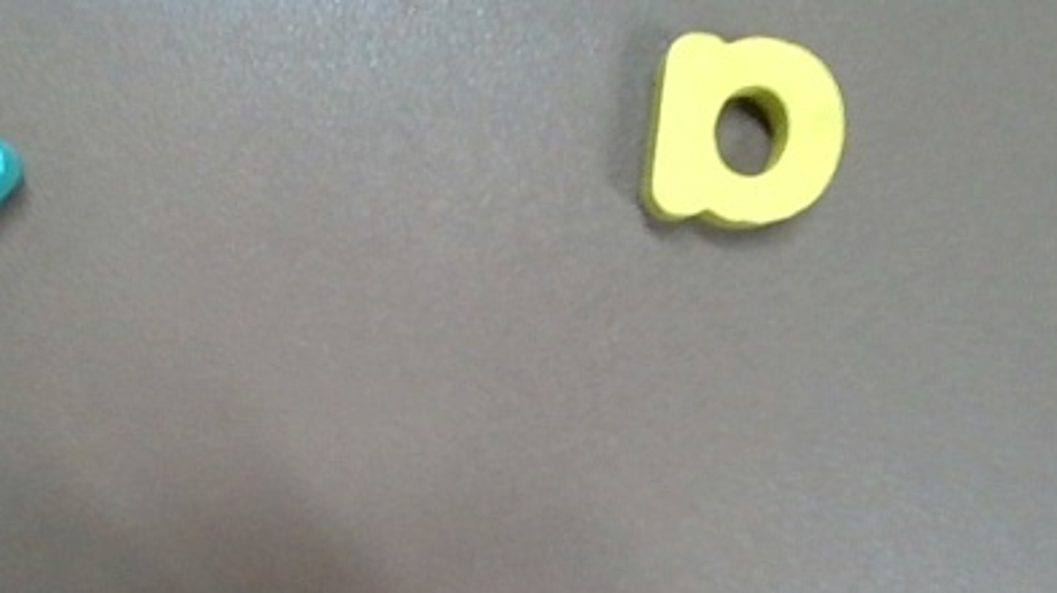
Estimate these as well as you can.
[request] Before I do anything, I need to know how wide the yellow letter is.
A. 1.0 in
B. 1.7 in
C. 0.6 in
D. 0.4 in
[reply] A
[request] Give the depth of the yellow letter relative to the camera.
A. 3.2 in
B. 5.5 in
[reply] B
